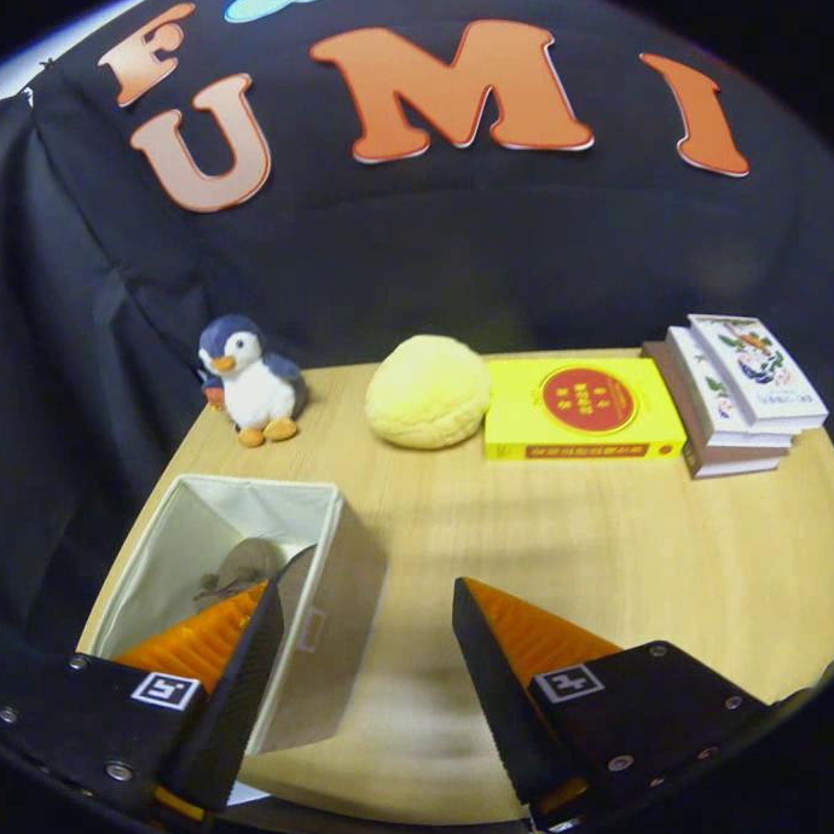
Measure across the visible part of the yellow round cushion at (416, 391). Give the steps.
Physical span ≈ 16.3 cm
Endpoints: (366, 388), (490, 396)
Span in pixels = sqrt((490 - 366)^2 + (396 - 388)^2) = 124 px
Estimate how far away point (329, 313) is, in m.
0.800
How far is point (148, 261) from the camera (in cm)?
79.5
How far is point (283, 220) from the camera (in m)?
0.637
